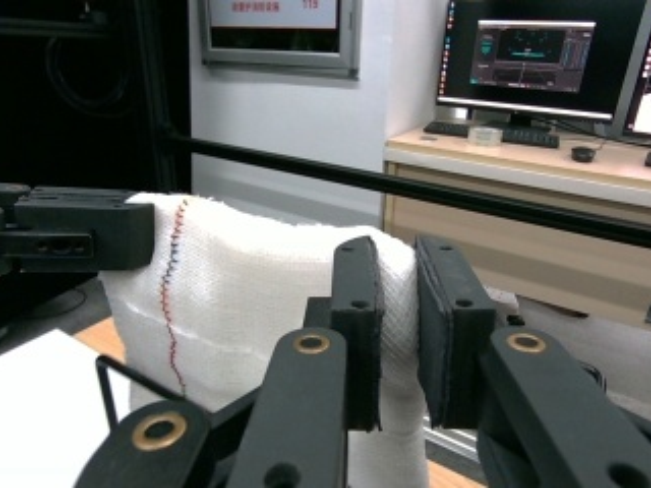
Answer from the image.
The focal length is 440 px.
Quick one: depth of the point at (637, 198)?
1023 mm
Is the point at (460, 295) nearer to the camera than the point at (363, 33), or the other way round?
The point at (460, 295)
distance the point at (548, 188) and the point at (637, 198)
206 mm
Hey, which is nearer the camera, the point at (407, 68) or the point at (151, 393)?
The point at (151, 393)
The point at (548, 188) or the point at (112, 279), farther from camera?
The point at (548, 188)
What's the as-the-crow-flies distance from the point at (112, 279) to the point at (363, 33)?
1305 mm
